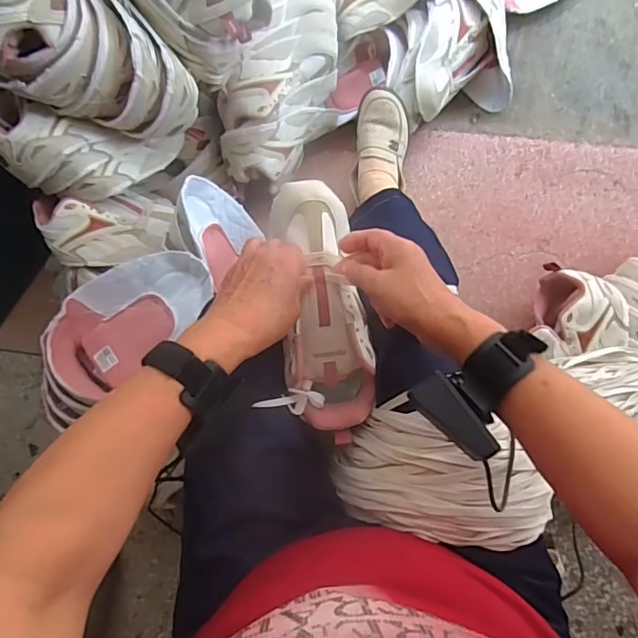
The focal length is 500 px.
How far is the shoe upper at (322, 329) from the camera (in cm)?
47.7
